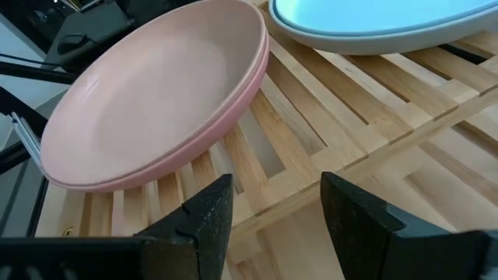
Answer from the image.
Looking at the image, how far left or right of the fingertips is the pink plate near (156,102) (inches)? Left by 3.6in.
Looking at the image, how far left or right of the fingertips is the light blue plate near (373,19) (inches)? Right by 3.2in.
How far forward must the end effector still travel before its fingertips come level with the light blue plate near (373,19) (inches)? Roughly 4.4in.
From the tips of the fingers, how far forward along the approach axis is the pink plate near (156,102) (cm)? Roughly 11.5cm.
